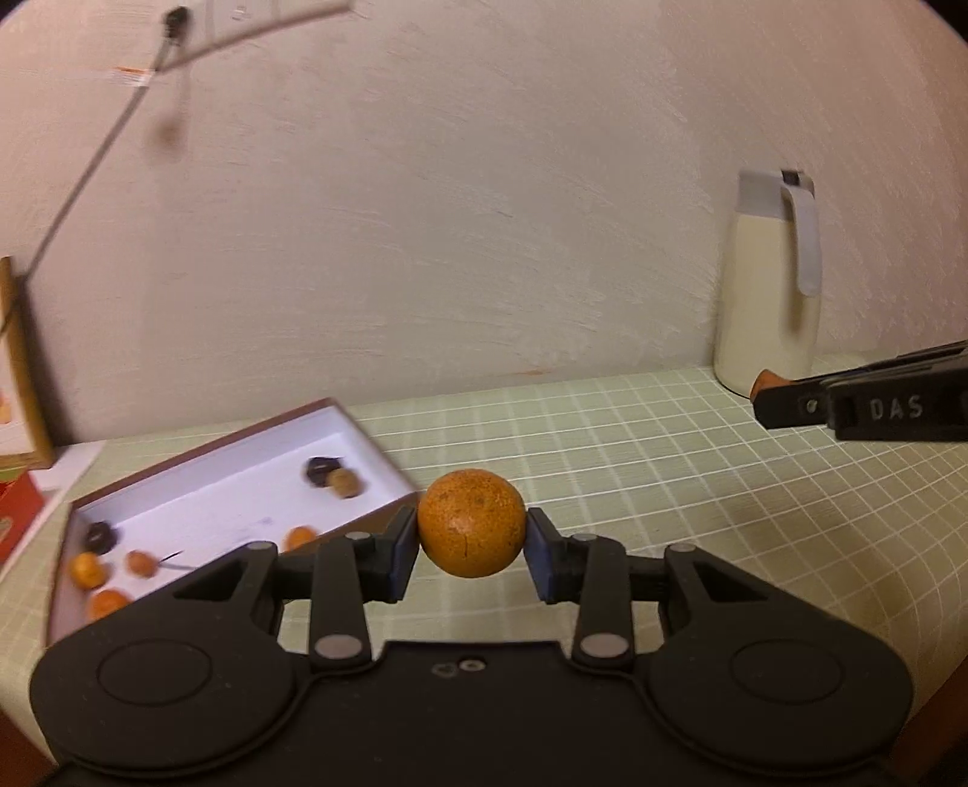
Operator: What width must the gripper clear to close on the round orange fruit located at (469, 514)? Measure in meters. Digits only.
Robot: 0.034
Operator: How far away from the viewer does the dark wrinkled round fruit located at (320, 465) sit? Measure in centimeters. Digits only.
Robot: 39.5
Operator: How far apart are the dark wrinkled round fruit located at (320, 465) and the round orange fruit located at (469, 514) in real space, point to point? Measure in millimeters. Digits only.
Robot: 294
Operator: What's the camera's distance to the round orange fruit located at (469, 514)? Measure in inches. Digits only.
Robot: 5.4
